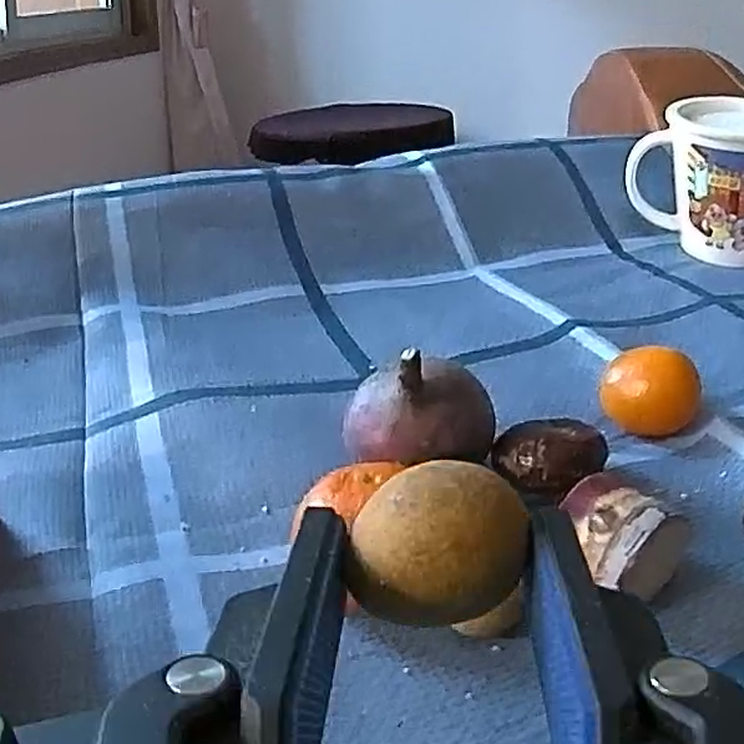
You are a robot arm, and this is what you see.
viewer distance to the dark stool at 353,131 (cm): 213.1
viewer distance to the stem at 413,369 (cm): 23.8
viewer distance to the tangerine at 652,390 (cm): 28.6
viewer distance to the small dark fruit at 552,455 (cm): 24.6
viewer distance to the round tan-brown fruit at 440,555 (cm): 10.6
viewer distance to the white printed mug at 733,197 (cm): 45.3
